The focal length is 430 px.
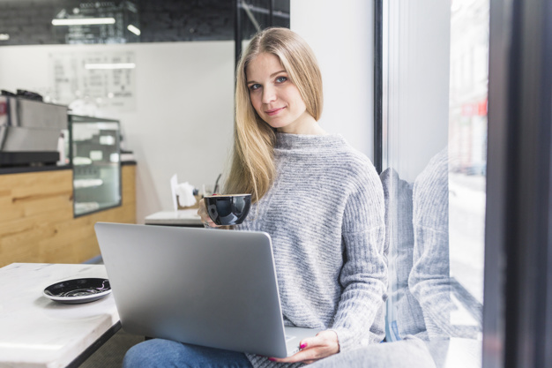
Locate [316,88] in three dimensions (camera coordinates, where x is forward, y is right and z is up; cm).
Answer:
(123, 11, 27)

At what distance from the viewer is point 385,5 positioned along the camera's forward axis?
160 cm

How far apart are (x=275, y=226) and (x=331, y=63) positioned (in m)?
0.90

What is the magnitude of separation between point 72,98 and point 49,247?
2.69 m

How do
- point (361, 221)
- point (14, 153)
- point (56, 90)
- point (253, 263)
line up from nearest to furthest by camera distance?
1. point (253, 263)
2. point (361, 221)
3. point (14, 153)
4. point (56, 90)

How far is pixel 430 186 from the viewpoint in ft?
3.28

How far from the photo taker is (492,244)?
535 millimetres

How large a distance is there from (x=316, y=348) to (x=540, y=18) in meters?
0.68

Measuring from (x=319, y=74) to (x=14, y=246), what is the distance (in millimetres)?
2744

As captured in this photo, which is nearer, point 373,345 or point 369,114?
point 373,345

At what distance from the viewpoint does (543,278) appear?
18.8 inches

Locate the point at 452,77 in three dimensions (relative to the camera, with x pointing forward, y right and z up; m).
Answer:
(0.82, 0.34, 0.20)

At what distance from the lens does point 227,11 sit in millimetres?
5230

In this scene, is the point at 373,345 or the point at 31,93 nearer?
the point at 373,345

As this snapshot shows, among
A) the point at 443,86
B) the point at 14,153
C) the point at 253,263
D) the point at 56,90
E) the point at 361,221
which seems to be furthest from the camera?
the point at 56,90

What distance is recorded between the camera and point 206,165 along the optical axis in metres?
5.43

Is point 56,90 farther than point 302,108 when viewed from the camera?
Yes

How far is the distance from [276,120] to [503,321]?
823 mm

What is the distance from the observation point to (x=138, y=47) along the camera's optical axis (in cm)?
540

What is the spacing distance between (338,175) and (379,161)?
63 cm

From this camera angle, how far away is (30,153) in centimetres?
320

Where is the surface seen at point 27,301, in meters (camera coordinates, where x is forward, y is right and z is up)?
(0.97, -0.56, -0.26)

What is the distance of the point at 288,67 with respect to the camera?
1156mm
